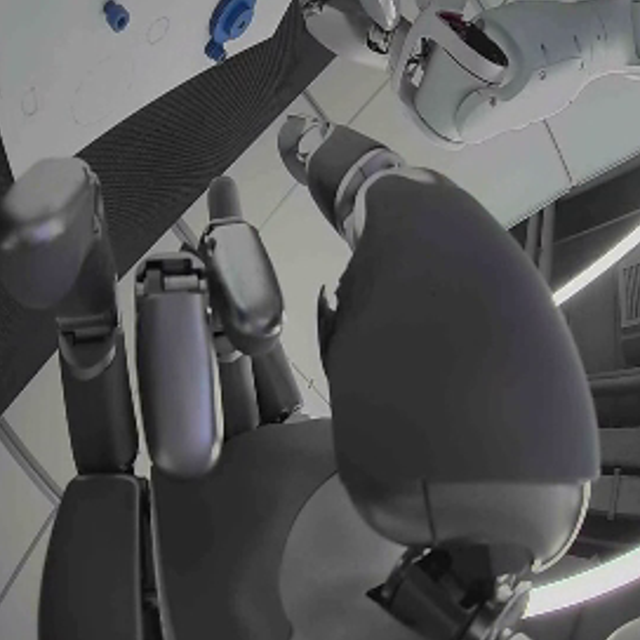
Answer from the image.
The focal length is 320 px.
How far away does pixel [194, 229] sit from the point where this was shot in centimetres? 117.5 centimetres.
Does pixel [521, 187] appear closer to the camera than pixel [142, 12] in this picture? No.
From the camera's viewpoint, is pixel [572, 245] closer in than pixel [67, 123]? No.
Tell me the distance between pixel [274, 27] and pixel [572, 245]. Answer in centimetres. 357.7 centimetres.
